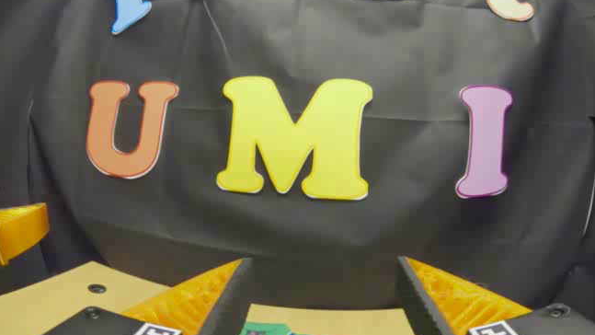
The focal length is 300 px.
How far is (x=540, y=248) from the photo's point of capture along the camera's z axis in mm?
621

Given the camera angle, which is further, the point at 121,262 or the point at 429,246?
the point at 121,262

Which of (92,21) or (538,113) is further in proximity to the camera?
(92,21)

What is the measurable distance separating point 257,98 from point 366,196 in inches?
14.57

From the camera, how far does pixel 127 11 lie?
717 mm

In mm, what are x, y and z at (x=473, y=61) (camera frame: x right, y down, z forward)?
(470, -314, 642)

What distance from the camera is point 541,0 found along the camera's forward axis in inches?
22.67

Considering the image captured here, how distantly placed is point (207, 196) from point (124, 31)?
0.632 m

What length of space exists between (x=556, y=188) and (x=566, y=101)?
11.95 inches

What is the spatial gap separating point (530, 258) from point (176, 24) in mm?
1290

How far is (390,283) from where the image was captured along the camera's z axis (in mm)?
683

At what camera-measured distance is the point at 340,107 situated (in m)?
0.678

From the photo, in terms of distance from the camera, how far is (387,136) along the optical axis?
667mm

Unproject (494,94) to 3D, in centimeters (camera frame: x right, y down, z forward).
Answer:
(51.6, -20.6, 62.8)

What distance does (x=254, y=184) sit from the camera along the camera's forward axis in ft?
2.276

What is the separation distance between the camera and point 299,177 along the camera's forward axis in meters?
0.687

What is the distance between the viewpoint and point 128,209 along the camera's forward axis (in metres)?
0.710

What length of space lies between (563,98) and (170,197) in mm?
1162

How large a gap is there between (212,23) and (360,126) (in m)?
0.508

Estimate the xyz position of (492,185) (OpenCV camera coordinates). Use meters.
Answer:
(0.490, 0.066, 0.633)
